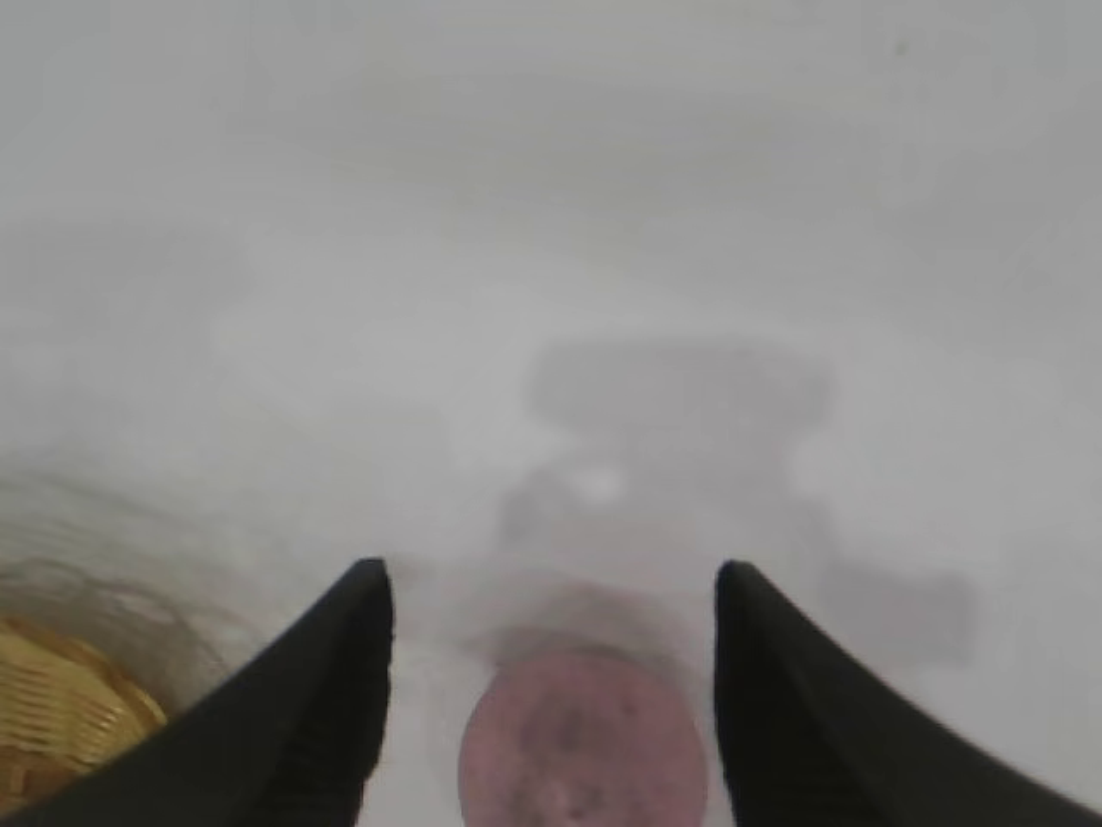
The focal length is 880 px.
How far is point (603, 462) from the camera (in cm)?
24.8
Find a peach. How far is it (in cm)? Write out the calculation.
Pixel: (584, 746)
Endpoints: (464, 737), (701, 737)
Size in the image = 701 − 464 = 237 px
Physical size ≈ 6.1 cm
Distance from the camera = focal length × physical size ÷ size in the image = 880 × 6.1 ÷ 237 = 22.6 cm
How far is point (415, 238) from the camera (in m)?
0.26
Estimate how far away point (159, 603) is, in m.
0.26
